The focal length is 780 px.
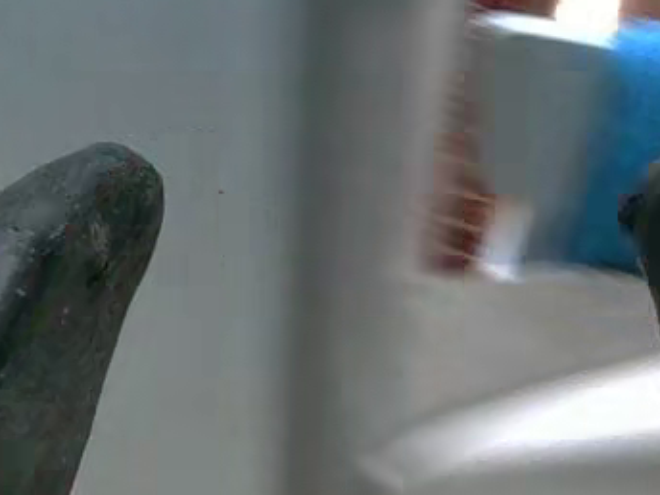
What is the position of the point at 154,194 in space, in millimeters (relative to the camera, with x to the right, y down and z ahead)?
(-23, -7, 100)

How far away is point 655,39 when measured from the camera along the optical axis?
0.635 metres

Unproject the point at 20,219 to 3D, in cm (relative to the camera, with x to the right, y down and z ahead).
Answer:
(-3.0, -0.3, 7.5)

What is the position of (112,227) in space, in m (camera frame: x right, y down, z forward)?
(-0.025, -0.002, 0.087)

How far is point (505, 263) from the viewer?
33.20 inches

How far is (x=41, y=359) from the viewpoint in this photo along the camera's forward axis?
0.230ft

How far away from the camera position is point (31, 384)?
69 millimetres

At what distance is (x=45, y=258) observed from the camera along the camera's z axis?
71mm

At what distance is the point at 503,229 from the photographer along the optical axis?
2.717 feet

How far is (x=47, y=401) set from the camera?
2.83 inches

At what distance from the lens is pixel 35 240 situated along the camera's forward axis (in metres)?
0.072

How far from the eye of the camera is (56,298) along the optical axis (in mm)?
72
